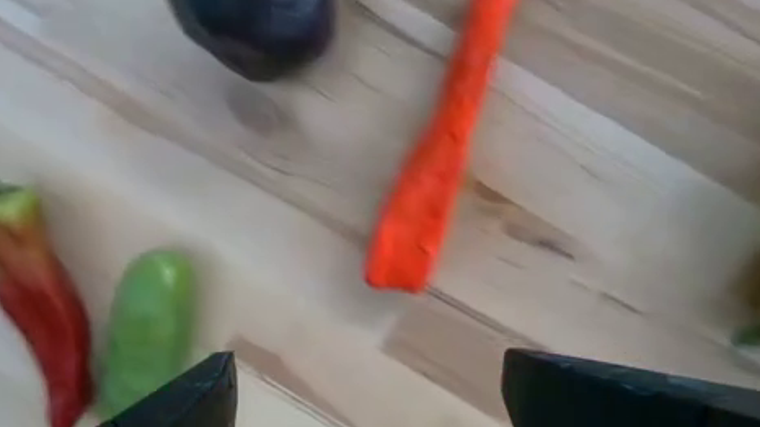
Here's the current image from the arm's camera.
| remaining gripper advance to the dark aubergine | 10 centimeters |
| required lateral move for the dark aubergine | Left |
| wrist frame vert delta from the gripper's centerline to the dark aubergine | Up by 7 centimeters |
